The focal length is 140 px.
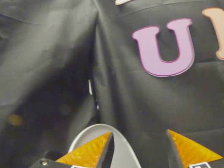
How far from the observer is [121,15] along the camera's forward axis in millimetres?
776

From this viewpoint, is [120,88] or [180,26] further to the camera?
[120,88]

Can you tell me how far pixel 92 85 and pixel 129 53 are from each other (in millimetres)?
289

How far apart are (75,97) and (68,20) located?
44.9 centimetres

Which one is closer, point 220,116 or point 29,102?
point 29,102

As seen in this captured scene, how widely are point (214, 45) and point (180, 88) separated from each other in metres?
0.298

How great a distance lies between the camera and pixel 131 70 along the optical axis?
74.4 centimetres

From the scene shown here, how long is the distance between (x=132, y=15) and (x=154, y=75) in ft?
1.433

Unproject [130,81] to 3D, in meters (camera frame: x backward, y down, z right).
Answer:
(-0.743, -0.013, 0.100)

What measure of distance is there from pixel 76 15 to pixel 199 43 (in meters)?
0.682

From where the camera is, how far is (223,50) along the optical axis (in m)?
0.480

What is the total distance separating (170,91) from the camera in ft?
2.075

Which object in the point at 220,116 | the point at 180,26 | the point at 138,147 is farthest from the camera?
the point at 138,147

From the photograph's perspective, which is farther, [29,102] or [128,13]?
[128,13]

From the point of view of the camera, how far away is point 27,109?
0.404 m

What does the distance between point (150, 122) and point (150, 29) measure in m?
0.577

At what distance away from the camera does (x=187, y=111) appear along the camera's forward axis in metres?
0.581

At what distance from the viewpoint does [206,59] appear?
1.751ft

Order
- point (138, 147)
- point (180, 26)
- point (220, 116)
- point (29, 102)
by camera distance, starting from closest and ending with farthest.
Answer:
point (29, 102) → point (220, 116) → point (180, 26) → point (138, 147)

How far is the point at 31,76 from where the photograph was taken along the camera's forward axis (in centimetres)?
44.0

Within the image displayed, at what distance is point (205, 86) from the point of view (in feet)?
1.773

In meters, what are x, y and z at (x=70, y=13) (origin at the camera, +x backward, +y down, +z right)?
(-0.658, -0.437, -0.254)

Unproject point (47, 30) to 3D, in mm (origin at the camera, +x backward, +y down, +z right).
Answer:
(-546, -272, -308)
